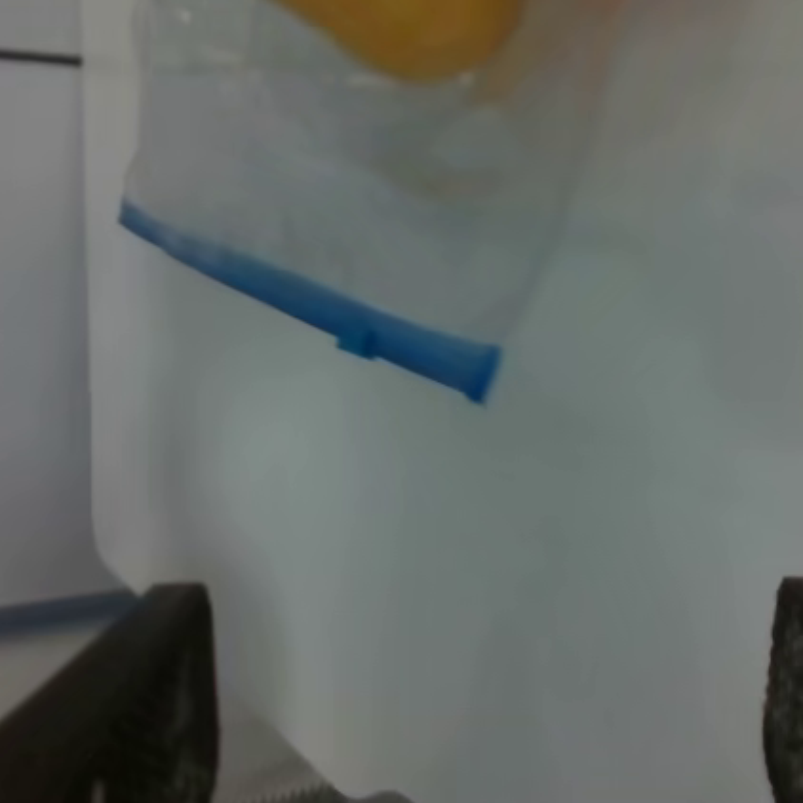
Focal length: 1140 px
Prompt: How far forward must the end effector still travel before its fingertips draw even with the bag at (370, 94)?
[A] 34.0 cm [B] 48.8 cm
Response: [A] 34.0 cm

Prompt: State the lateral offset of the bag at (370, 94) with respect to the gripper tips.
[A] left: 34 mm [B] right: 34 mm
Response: [A] left: 34 mm

